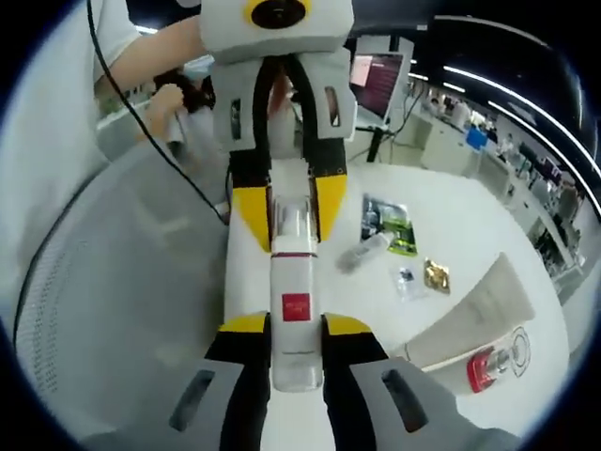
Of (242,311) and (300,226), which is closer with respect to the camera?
(300,226)

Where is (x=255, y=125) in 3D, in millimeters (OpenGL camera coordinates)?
(-24, 59, -104)

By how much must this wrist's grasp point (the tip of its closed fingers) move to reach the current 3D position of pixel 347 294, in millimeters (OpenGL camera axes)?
(61, -42, -138)

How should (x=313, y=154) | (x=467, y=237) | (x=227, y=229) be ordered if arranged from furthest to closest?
(x=467, y=237) > (x=227, y=229) > (x=313, y=154)

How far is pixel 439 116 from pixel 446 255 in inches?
156.98

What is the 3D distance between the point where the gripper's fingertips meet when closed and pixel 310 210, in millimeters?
66

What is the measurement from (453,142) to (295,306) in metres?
2.799

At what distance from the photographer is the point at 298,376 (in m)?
0.079

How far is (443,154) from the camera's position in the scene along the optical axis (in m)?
1.976

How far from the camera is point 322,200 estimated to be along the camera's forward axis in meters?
0.121

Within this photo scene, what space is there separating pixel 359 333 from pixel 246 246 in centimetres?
25.8

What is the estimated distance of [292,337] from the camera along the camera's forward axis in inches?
3.52

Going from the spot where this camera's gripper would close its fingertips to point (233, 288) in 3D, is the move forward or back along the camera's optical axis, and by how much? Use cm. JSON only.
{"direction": "forward", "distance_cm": 12.9}

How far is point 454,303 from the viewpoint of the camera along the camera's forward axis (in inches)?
9.88

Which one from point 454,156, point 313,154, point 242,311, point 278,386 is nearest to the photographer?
point 278,386

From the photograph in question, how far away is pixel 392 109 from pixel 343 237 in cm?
41.2

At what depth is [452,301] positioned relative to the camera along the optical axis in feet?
0.834

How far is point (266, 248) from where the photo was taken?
0.131m

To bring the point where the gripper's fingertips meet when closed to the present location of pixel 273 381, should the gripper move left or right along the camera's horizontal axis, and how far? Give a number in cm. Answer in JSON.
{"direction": "left", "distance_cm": 2.4}

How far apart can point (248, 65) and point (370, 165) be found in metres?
0.568

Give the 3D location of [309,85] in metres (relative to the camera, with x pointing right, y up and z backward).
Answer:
(0.007, 0.083, -0.096)

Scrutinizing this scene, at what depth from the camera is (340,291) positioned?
0.269m

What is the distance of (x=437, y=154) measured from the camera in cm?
210.8

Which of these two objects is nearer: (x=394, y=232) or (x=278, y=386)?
(x=278, y=386)

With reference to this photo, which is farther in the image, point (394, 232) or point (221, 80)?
point (394, 232)

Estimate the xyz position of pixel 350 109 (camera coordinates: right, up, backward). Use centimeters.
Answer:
(3.2, 7.1, -10.3)

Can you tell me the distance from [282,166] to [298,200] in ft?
1.348
